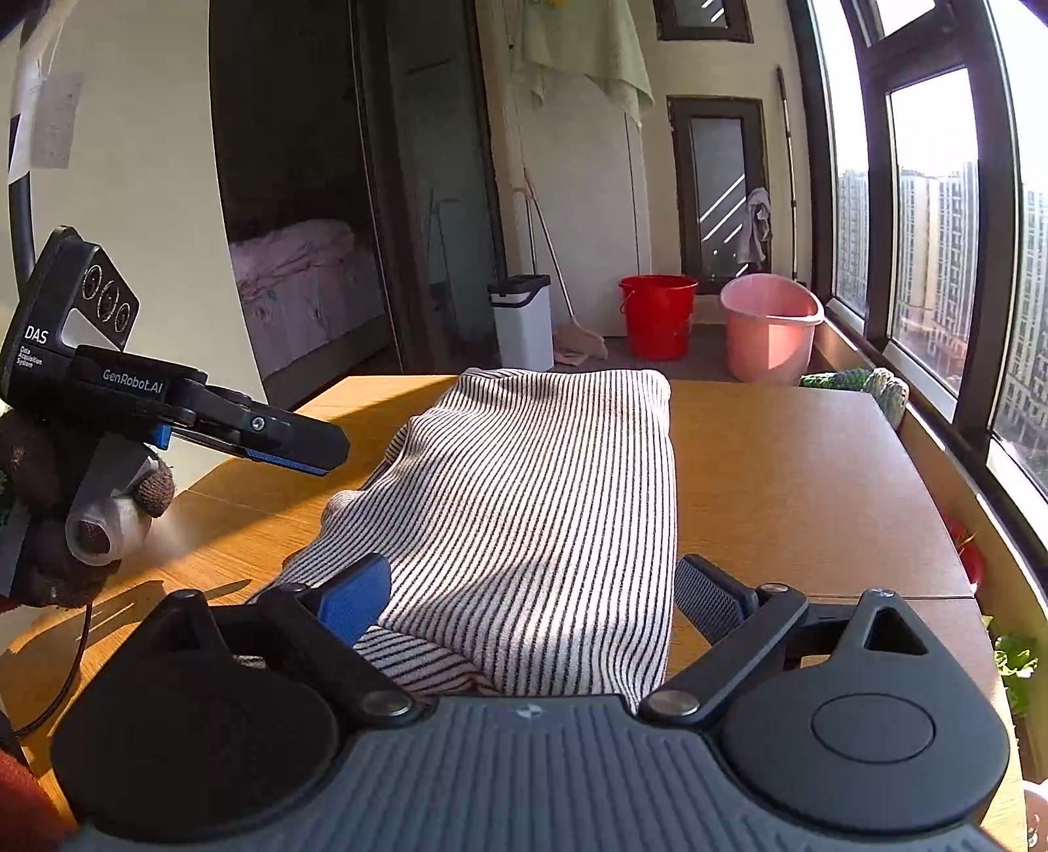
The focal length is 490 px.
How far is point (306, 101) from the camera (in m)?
1.364
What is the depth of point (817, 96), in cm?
146.3
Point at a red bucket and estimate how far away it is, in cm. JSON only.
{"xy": [657, 316], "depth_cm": 192.7}
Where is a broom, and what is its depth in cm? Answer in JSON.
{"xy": [583, 343], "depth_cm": 212.2}
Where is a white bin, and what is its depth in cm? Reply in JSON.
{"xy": [523, 322], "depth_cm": 185.5}
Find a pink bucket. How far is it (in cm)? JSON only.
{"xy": [770, 336], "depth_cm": 156.8}
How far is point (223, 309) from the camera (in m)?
0.739
